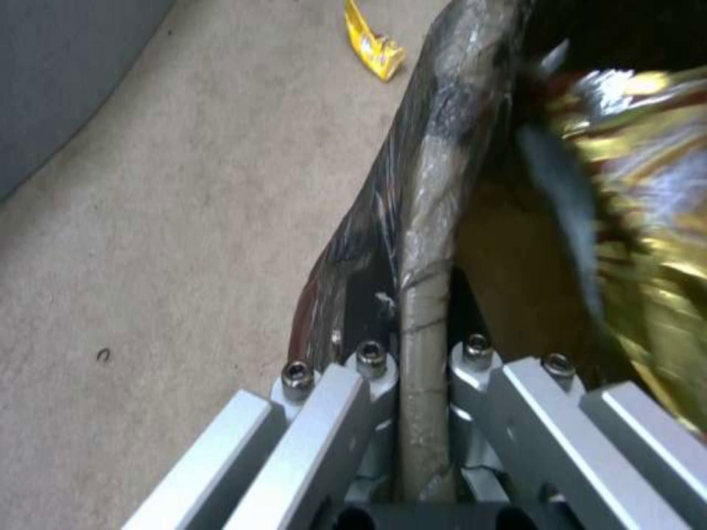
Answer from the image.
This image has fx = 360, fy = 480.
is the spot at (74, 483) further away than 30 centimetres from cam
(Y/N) Y
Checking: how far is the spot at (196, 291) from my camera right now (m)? 0.466 metres
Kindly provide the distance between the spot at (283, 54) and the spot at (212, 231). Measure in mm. 381 millimetres
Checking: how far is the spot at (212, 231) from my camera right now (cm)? 52.1 centimetres
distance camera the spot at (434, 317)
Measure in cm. 9.2 centimetres
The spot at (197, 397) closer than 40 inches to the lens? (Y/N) Y
